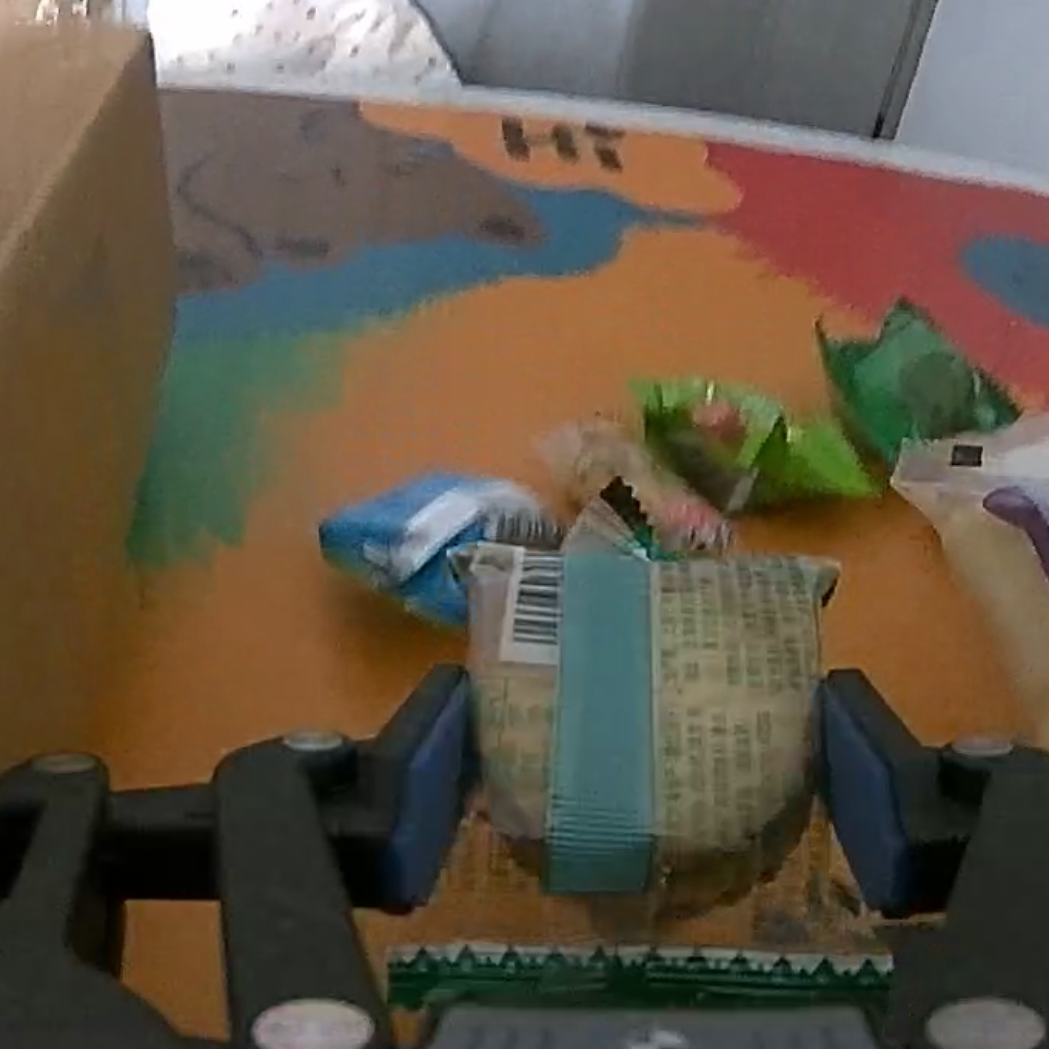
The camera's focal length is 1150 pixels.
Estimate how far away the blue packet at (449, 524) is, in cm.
24.5
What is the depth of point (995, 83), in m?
1.74
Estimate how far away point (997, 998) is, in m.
0.06
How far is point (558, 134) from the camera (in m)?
0.49
